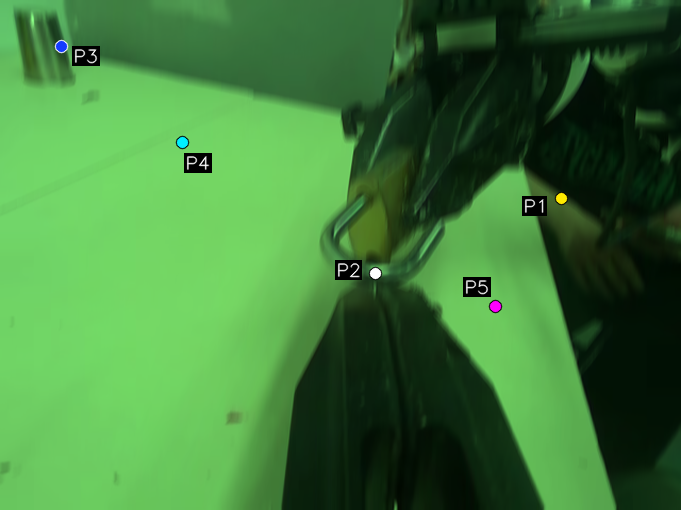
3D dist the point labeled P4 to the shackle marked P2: 39.5cm
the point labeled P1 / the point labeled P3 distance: 75.0cm
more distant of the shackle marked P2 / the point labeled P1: the point labeled P1
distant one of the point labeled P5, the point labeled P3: the point labeled P3
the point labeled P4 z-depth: 42.2cm
